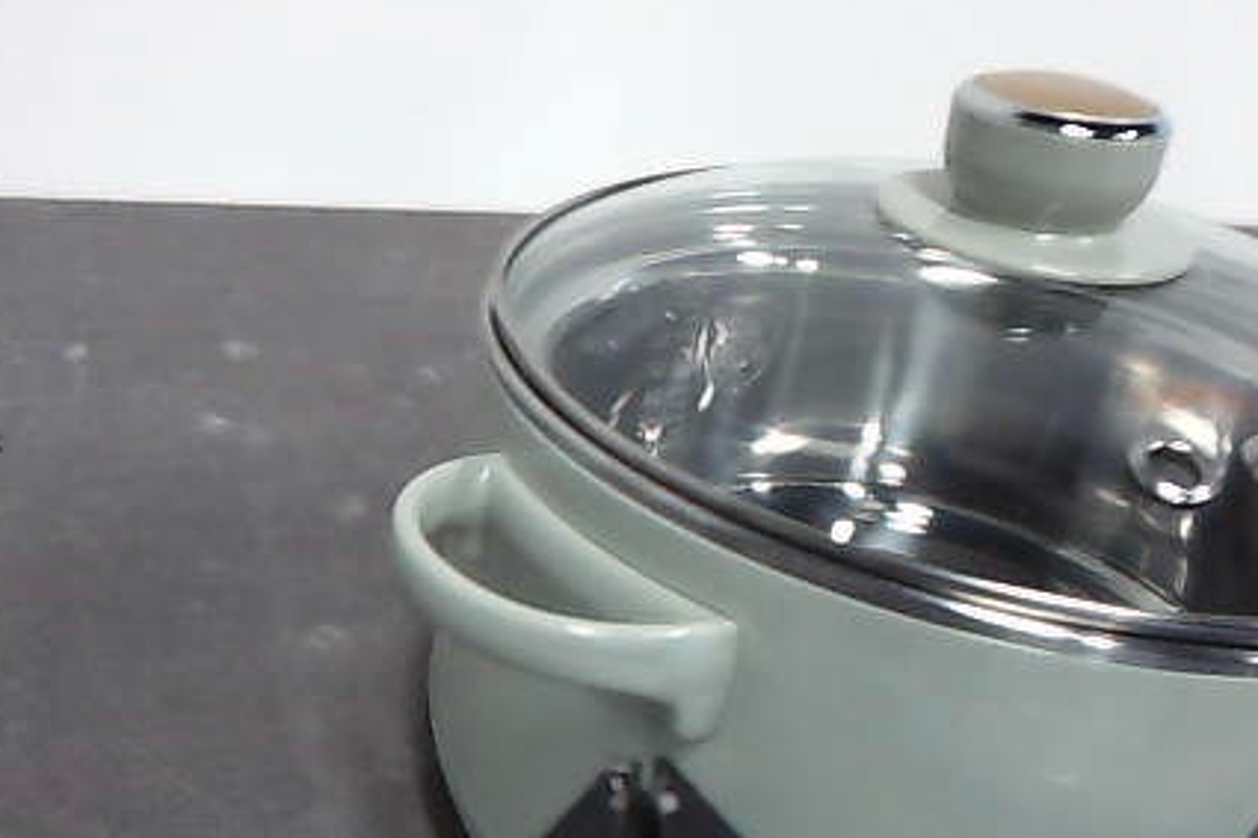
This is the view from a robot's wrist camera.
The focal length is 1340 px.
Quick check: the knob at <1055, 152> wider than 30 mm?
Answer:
Yes
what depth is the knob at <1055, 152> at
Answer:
27.5 cm
